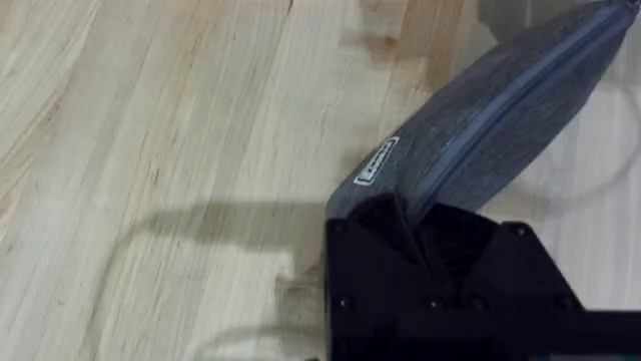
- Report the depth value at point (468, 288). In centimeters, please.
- Approximately 12.1 centimeters.
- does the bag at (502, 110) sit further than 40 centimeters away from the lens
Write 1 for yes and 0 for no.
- 0
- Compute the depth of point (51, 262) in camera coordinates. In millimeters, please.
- Depth: 245 millimeters.
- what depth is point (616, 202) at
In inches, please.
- Estimated at 11.3 inches.
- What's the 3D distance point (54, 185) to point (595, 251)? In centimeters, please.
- Looks like 40.0 centimeters.
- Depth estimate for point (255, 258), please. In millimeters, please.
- Roughly 257 millimeters.
